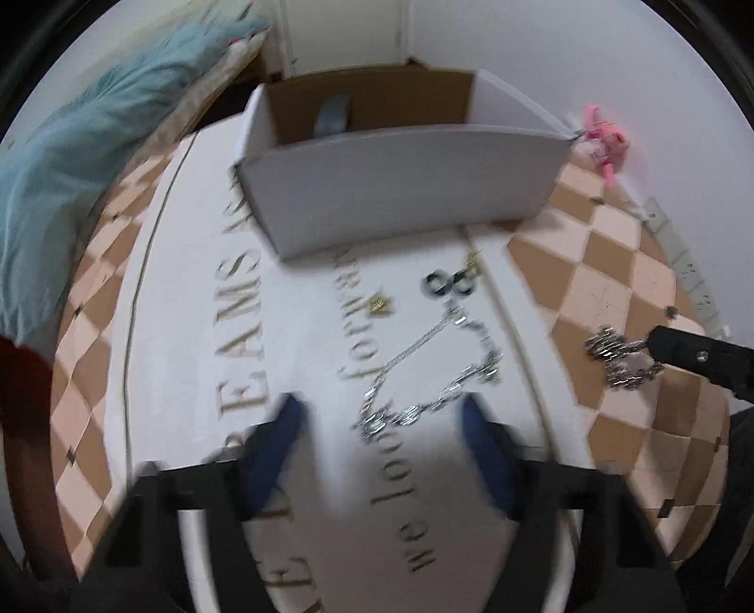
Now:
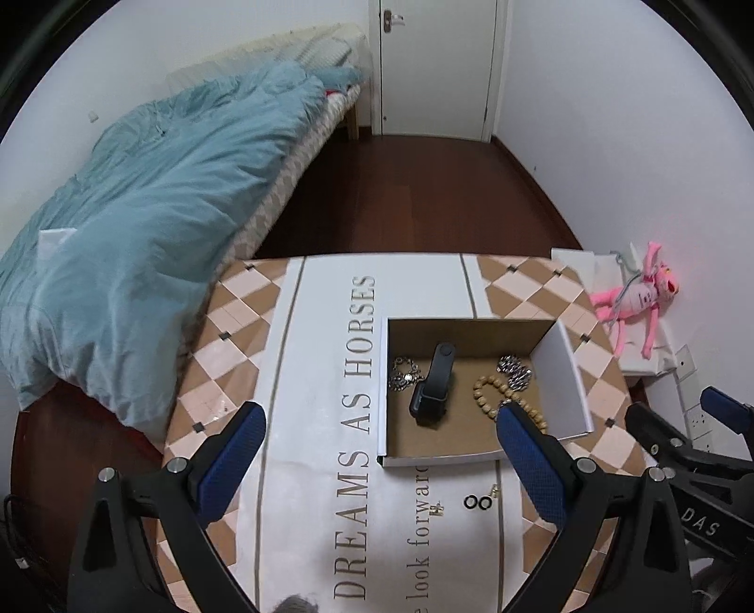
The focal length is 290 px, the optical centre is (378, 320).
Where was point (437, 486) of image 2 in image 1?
[373, 267]
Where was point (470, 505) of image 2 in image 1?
[436, 288]
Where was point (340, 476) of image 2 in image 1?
[217, 294]
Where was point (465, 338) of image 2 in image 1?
[368, 103]
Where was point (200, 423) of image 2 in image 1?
[81, 306]
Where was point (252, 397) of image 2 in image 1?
[131, 251]
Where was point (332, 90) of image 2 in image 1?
[235, 39]
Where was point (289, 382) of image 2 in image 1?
[169, 218]
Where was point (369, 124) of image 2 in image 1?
[279, 70]
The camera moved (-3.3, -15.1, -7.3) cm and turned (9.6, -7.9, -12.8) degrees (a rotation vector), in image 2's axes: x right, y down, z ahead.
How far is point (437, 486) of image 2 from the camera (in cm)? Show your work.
Match in image 1: (373, 267)
Lens distortion: too large to triangulate
Estimated depth ≈ 23.0 cm
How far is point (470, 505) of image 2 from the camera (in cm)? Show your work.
Match in image 1: (436, 288)
Lens distortion: too large to triangulate
Estimated depth ≈ 21.6 cm
